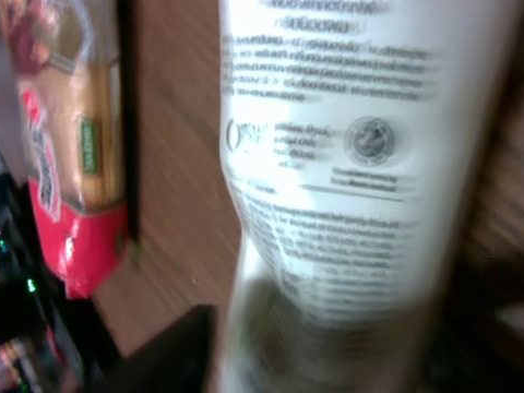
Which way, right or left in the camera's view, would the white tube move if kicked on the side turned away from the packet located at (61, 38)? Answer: Left
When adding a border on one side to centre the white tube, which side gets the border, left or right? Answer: Right
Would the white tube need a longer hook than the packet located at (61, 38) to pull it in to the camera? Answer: No
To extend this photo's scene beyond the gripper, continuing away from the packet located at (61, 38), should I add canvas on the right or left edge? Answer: Right
